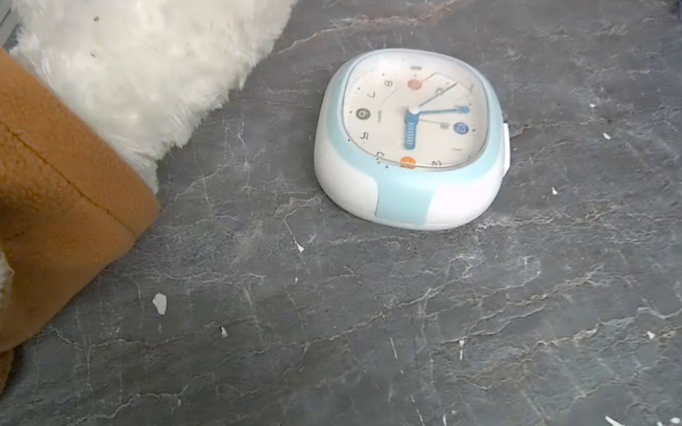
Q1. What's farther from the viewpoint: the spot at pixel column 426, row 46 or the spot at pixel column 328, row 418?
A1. the spot at pixel column 426, row 46

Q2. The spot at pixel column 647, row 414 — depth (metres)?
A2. 0.202 m

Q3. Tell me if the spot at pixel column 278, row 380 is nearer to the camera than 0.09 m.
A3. nope

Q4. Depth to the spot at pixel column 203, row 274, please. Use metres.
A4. 0.224 m

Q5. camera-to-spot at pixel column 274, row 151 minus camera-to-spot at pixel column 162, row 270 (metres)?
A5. 0.043 m

